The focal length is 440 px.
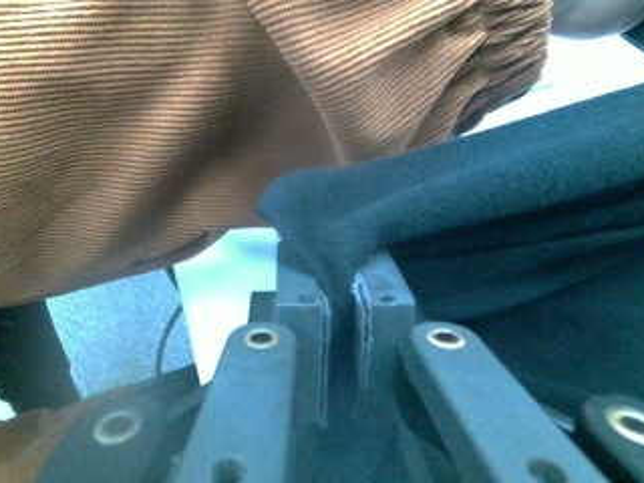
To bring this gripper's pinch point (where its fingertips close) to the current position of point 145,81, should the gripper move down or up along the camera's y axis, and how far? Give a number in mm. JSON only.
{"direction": "up", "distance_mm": 48}

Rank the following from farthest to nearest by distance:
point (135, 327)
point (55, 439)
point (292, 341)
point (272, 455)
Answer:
point (135, 327) → point (55, 439) → point (292, 341) → point (272, 455)

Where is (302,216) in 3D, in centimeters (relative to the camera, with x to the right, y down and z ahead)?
(-0.4, -0.6, 9.8)

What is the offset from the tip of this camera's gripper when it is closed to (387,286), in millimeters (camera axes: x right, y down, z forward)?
(12, 2, -29)

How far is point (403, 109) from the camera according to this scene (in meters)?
0.126

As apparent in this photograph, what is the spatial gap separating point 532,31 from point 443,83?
0.033 metres

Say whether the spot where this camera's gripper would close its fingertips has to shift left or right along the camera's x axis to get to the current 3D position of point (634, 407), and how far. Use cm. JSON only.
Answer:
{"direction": "right", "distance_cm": 3.9}

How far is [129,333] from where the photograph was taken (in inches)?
40.74

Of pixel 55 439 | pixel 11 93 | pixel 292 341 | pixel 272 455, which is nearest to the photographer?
pixel 272 455

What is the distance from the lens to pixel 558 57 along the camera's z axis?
0.406m

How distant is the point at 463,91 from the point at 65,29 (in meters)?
0.114

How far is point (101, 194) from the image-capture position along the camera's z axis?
0.414 feet

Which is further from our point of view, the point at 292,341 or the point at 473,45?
the point at 473,45

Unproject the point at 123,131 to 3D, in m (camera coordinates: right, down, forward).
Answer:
(-0.055, -0.030, 0.117)

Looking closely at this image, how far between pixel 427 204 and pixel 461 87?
62 mm

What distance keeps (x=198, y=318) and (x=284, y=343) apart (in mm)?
161

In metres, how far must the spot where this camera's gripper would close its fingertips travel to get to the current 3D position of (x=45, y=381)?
0.389

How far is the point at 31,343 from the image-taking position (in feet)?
1.149

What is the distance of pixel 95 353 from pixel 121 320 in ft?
0.322

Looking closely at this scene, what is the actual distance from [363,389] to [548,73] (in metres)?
0.394

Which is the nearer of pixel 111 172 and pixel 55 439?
pixel 111 172

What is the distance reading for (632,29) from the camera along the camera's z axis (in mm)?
186

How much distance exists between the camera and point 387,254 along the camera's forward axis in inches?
3.80

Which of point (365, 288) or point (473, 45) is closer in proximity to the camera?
point (365, 288)

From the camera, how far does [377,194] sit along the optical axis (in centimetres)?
10.4

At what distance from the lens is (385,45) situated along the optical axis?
11.2cm

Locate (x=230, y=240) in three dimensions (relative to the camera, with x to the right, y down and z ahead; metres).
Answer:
(-0.055, -0.001, 0.256)
